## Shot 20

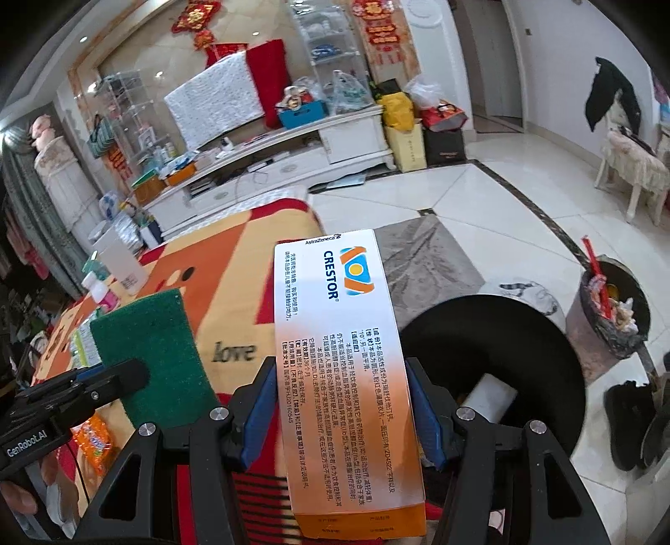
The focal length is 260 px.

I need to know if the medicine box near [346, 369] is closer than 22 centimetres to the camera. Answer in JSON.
{"estimate": true}
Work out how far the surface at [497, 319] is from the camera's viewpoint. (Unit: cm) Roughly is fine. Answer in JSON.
{"estimate_cm": 23}
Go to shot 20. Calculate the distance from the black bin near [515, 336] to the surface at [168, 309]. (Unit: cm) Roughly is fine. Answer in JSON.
{"estimate_cm": 31}
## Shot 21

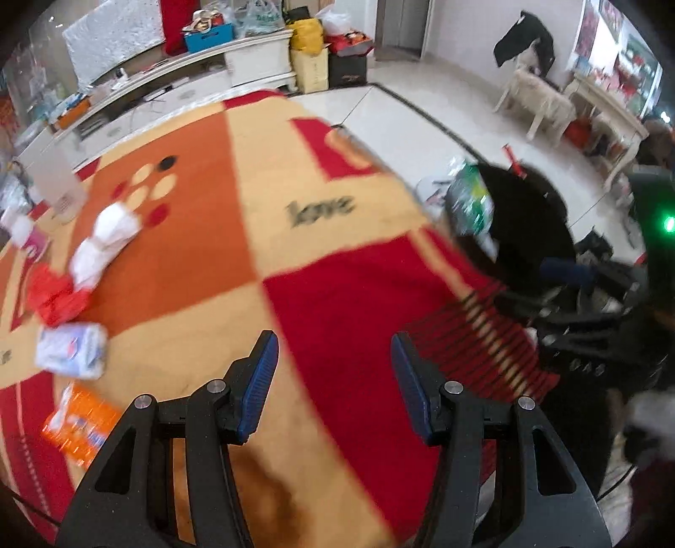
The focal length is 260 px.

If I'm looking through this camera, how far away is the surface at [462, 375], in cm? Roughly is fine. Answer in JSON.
{"estimate_cm": 15}
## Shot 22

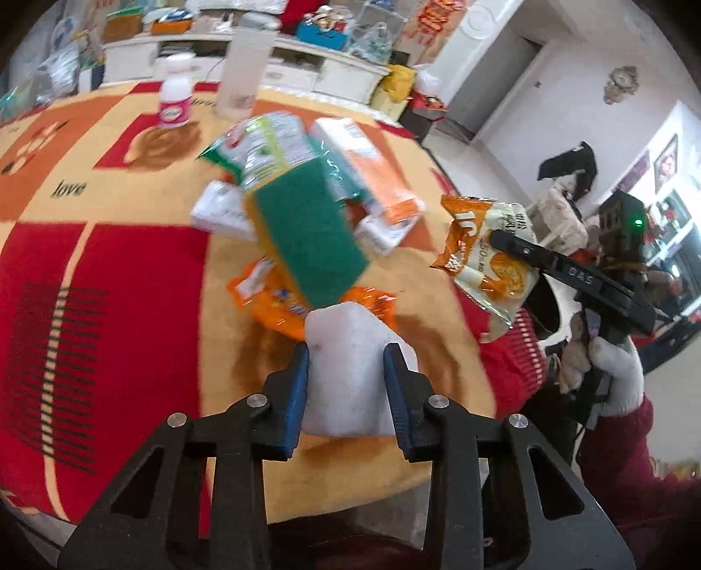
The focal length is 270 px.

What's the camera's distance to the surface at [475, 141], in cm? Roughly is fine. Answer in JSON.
{"estimate_cm": 295}
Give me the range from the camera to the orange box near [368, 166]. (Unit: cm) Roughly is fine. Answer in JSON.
{"estimate_cm": 28}
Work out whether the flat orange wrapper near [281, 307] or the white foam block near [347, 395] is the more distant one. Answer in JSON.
{"estimate": "flat orange wrapper"}
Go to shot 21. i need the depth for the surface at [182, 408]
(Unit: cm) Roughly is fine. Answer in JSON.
{"estimate_cm": 7}
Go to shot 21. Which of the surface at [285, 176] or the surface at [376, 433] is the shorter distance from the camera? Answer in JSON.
{"estimate": "surface at [376, 433]"}
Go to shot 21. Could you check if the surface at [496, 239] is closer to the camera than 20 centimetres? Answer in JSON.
{"estimate": false}
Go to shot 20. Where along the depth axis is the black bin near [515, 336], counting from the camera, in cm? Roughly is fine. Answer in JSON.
{"estimate_cm": 23}
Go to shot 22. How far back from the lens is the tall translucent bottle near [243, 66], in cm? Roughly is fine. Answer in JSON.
{"estimate_cm": 26}
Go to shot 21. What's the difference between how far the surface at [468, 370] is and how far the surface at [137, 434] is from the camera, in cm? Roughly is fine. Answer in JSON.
{"estimate_cm": 10}
